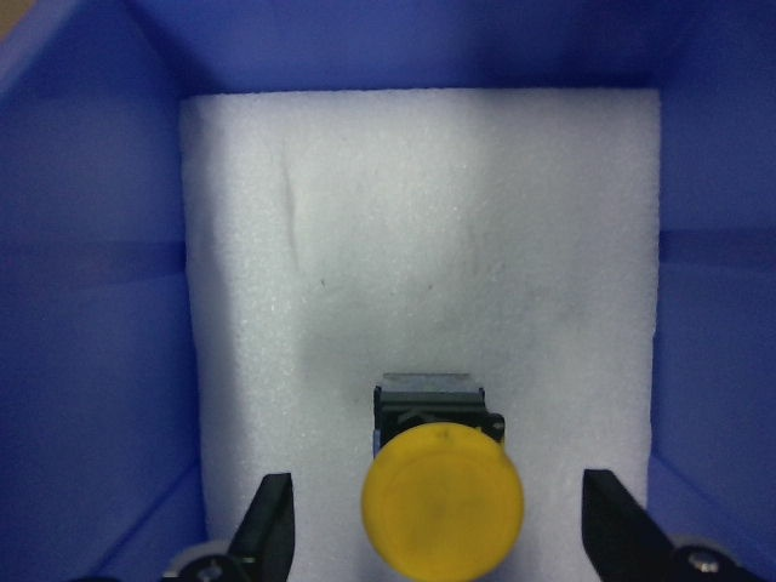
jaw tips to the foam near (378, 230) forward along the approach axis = 0.05 meters
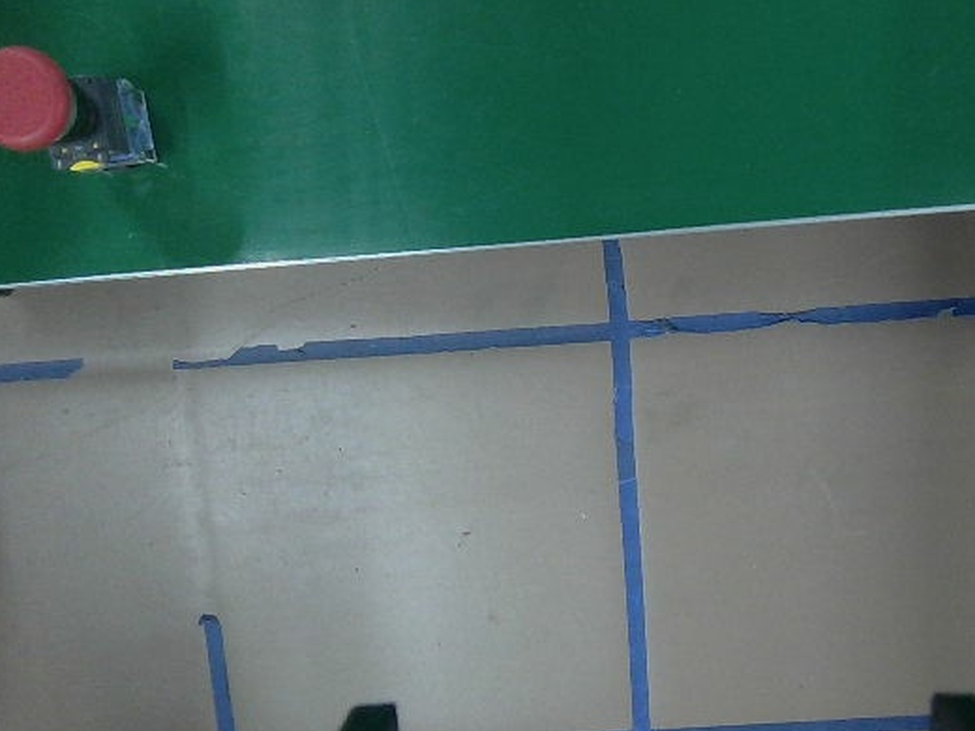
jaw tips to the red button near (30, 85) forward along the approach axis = 0.20 meters
